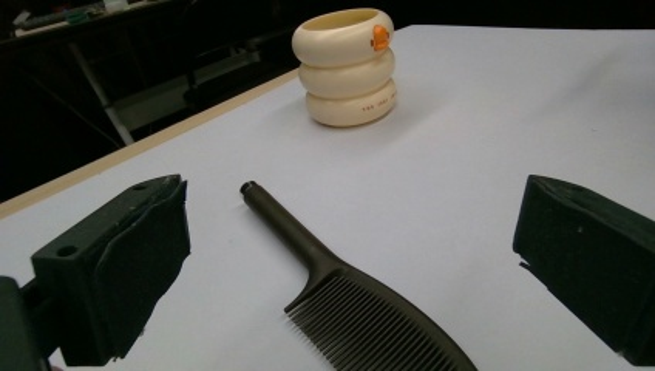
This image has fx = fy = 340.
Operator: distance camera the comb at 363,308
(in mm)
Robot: 178 millimeters from the camera.
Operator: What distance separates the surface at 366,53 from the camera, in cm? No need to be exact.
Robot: Close to 31 centimeters.
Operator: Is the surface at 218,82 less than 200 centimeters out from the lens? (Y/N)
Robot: Y
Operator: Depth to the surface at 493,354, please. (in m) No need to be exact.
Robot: Roughly 0.16 meters from the viewpoint.
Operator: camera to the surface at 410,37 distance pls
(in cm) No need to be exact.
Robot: 60 centimeters from the camera.
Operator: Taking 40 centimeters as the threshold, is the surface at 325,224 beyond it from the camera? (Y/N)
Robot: N
